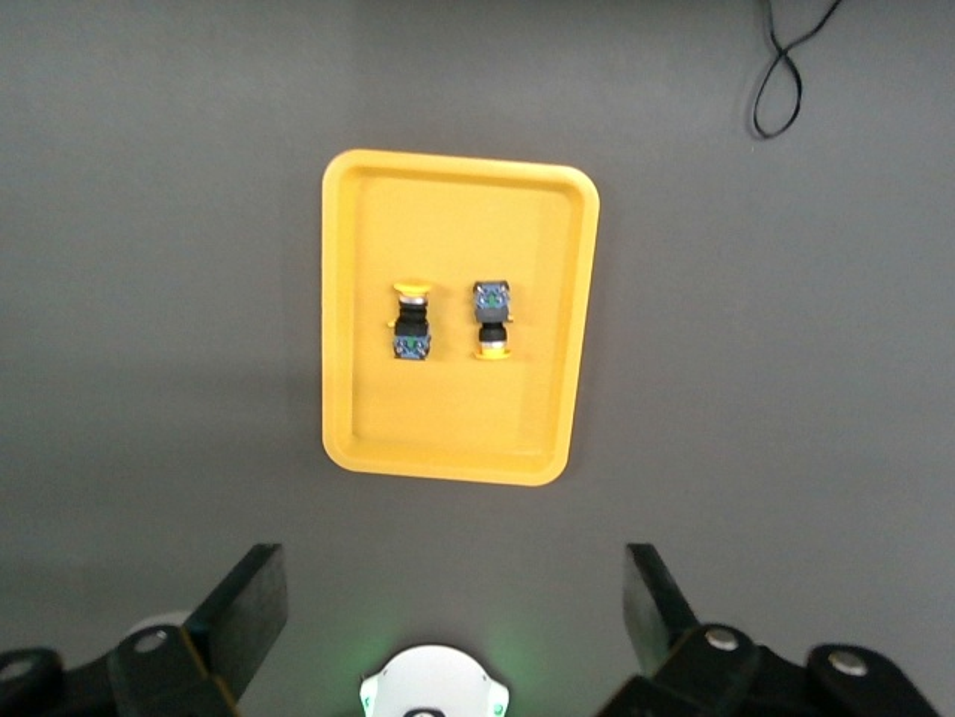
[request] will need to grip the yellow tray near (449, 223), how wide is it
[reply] 26.5 centimeters
